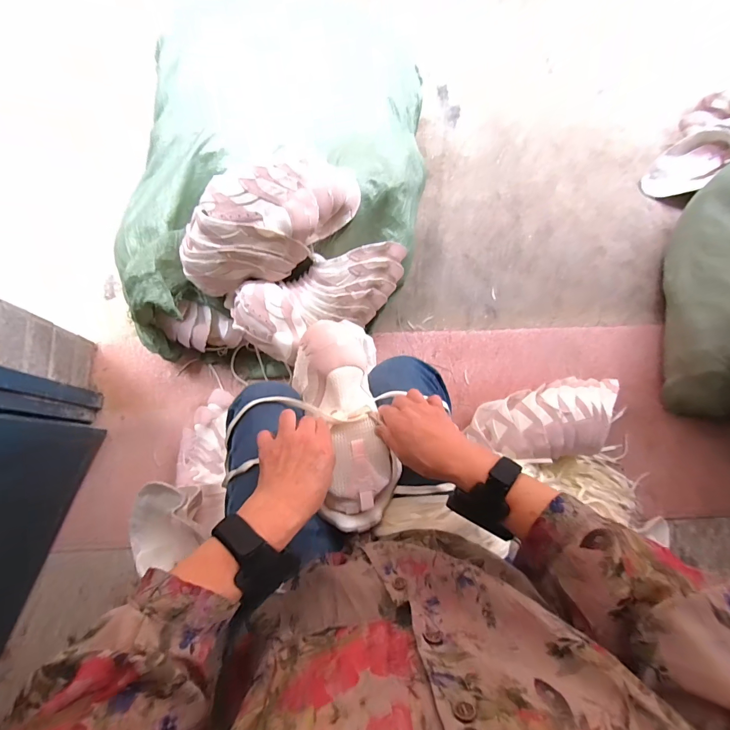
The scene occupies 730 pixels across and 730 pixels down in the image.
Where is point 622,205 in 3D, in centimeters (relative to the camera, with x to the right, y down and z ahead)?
(85.8, -53.1, 121.5)

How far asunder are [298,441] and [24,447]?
645mm

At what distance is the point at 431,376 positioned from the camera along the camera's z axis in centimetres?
54.0

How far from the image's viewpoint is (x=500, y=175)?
1.211 meters

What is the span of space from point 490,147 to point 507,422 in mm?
981

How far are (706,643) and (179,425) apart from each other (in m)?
0.951

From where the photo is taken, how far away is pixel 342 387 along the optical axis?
17.32 inches

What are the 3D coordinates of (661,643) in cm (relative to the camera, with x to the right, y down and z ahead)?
(18.5, 17.4, 22.8)

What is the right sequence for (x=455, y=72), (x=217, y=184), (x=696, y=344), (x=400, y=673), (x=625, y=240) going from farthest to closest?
1. (x=455, y=72)
2. (x=625, y=240)
3. (x=696, y=344)
4. (x=217, y=184)
5. (x=400, y=673)

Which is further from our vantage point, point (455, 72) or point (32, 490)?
point (455, 72)

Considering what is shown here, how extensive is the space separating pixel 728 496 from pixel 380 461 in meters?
1.099

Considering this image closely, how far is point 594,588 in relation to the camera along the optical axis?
271 mm

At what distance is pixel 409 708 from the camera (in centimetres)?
19.8

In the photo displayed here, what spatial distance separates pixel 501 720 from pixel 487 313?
0.968 meters

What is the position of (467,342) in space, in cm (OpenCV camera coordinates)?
(27.9, -6.0, 98.8)

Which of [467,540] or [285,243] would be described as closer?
[467,540]

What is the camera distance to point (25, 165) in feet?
4.789

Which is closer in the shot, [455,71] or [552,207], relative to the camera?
[552,207]

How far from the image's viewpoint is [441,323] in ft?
3.311

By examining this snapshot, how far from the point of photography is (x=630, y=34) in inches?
51.84

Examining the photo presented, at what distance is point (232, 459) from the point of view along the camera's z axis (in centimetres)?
46.1

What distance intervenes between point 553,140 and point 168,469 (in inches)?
62.74

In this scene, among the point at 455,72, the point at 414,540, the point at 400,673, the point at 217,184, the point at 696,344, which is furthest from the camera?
the point at 455,72
